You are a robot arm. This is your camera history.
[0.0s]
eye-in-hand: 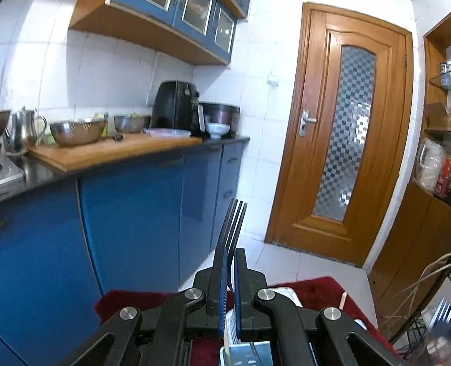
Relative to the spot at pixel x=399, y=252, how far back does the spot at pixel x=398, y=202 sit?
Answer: 193 mm
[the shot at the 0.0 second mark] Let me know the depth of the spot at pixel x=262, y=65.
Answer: 1345 mm
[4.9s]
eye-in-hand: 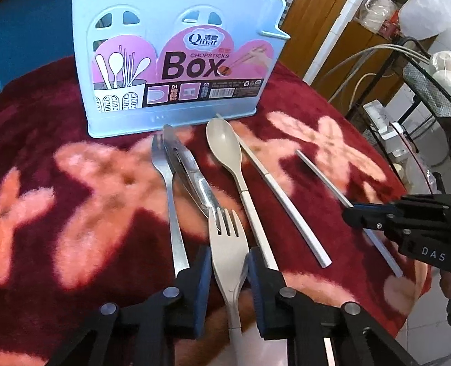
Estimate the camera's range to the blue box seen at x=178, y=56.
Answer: 138 mm
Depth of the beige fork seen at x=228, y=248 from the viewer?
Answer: 122 mm
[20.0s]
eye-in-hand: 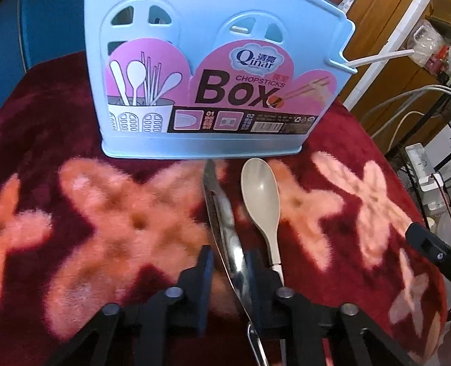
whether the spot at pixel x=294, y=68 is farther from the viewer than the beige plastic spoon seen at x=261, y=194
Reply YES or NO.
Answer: NO
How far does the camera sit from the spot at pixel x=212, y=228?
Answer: 131 mm
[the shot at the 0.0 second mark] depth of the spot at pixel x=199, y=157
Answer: 946 mm
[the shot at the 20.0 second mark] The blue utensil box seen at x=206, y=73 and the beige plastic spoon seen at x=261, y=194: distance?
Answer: 88 mm
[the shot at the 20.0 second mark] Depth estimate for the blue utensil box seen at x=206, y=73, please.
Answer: 107 mm
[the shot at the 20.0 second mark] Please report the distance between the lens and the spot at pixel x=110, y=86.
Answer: 101 mm
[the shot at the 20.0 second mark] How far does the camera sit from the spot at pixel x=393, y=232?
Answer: 170 mm
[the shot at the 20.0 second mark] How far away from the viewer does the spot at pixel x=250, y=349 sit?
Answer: 91 mm
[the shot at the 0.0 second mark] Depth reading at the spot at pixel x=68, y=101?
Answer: 699 mm
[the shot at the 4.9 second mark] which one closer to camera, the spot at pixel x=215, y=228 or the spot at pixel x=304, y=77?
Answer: the spot at pixel x=215, y=228
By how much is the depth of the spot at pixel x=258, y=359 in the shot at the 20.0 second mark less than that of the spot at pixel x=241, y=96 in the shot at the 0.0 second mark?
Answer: 1374 mm
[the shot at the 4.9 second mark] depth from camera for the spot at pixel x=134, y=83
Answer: 143 mm
